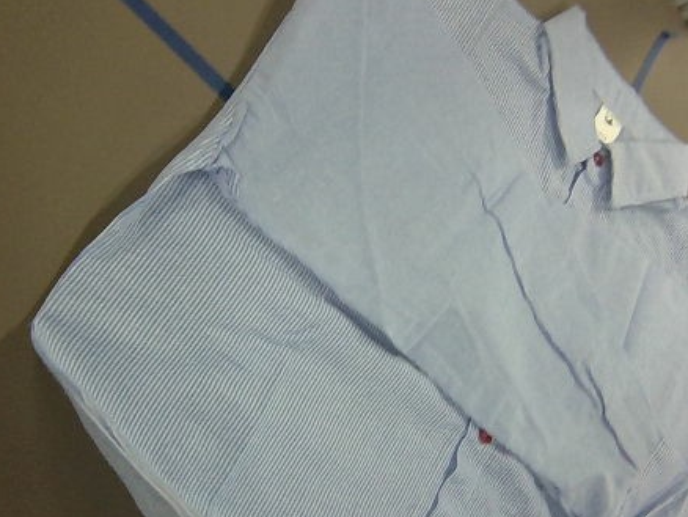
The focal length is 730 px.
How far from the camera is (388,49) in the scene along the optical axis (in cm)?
45.3

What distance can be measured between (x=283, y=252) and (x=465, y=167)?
14.8 centimetres

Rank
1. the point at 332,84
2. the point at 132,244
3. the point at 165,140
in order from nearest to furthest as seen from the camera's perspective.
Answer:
the point at 132,244
the point at 165,140
the point at 332,84

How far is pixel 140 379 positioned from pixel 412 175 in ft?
0.681

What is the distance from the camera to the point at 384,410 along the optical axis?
1.400ft

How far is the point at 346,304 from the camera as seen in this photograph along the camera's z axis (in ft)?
1.357

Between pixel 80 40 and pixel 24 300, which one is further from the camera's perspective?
pixel 80 40

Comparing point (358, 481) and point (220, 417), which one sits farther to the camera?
point (358, 481)

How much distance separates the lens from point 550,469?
0.480 meters

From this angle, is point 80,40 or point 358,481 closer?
point 80,40

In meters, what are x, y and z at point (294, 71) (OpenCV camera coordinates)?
(-0.028, -0.103, 0.411)

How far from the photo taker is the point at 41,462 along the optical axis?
0.309m

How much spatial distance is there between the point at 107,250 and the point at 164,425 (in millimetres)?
86

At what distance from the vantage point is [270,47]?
1.332ft

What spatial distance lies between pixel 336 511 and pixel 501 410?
0.132m

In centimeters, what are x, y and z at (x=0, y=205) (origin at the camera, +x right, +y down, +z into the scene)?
(-15.2, -2.4, 31.5)

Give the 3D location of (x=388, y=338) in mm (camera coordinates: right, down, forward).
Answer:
(26, 47, 429)

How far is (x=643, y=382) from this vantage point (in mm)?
554

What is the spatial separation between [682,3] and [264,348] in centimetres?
51.8

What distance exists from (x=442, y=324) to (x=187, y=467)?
182mm

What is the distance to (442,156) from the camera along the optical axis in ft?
1.530

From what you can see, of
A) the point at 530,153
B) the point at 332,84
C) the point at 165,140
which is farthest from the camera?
the point at 530,153

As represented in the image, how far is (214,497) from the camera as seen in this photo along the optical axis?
347 millimetres
